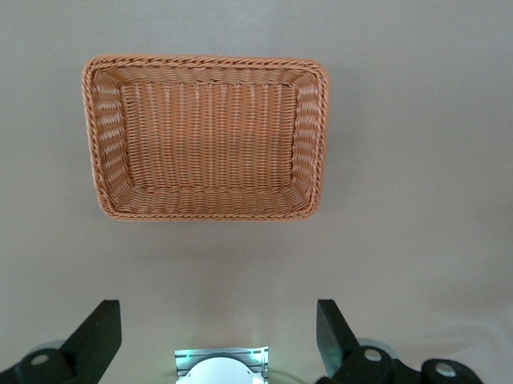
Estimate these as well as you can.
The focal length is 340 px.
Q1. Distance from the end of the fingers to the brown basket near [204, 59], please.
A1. 14.5 inches

